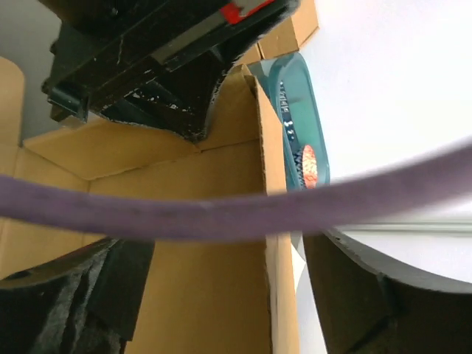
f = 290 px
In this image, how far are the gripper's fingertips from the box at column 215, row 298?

Something like 70 millimeters.

